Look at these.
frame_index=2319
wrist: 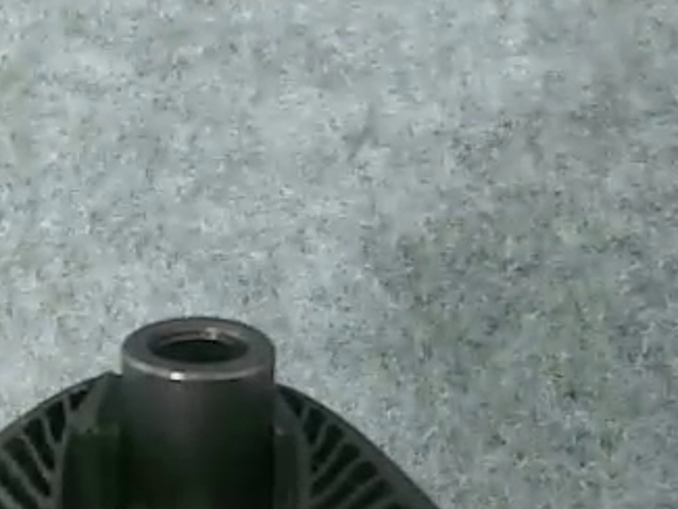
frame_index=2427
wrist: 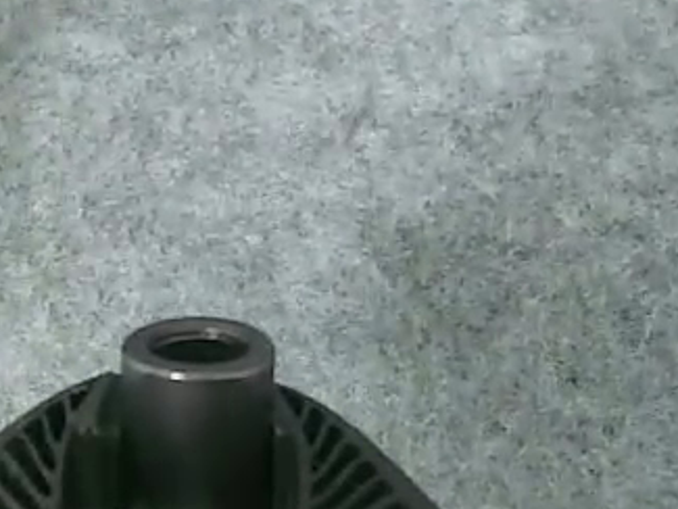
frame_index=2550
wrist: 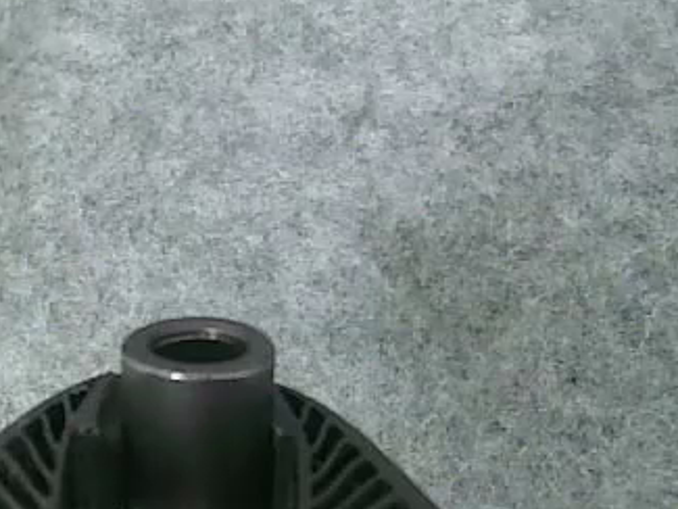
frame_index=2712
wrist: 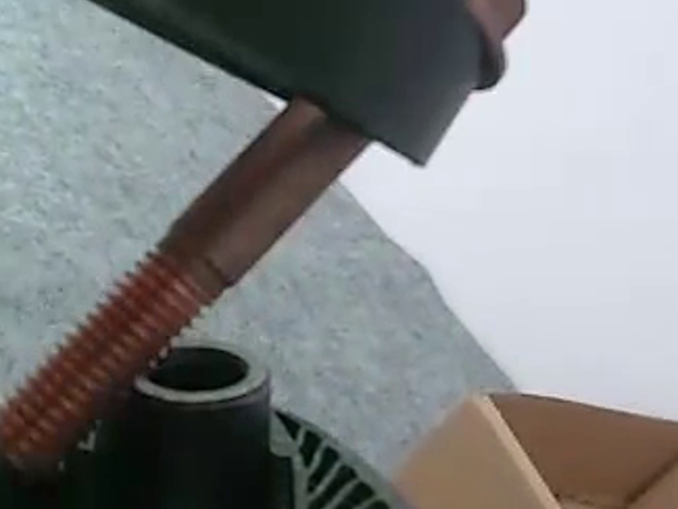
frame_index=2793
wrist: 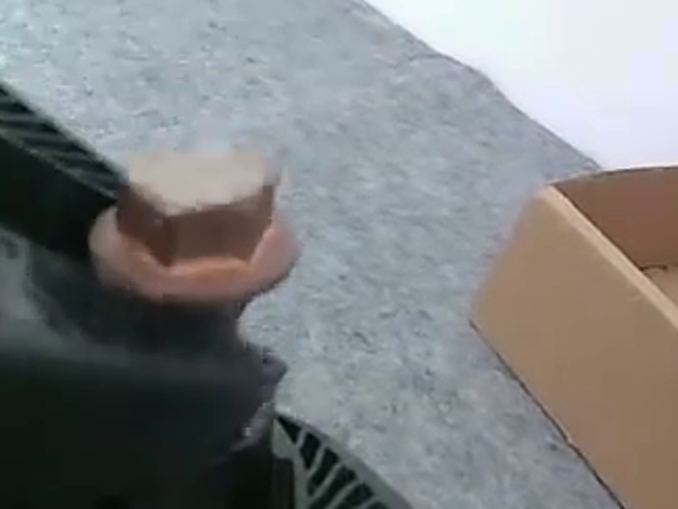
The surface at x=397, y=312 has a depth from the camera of 37.9 cm.
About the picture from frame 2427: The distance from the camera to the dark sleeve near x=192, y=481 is 11.7 cm.
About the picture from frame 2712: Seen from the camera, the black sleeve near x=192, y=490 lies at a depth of 11.6 cm.
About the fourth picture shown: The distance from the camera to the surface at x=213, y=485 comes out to 11.7 cm.
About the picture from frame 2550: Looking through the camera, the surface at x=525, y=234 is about 22.9 cm away.
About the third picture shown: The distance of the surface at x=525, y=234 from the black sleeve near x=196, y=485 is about 13.2 cm.
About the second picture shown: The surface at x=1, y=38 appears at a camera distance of 25.4 cm.
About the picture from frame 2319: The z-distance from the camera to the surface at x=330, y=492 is 10.9 cm.
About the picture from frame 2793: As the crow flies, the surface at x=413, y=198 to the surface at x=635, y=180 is 9.8 cm.
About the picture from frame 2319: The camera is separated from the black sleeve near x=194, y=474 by 11.7 cm.
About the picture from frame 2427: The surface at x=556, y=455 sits 21.3 cm from the camera.
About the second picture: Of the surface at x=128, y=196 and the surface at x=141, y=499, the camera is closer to the surface at x=141, y=499.
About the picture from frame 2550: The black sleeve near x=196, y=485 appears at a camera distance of 11.7 cm.
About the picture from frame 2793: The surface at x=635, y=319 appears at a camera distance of 31.9 cm.
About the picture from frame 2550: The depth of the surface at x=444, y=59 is 24.4 cm.
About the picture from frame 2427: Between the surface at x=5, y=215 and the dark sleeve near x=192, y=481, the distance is 14.4 cm.
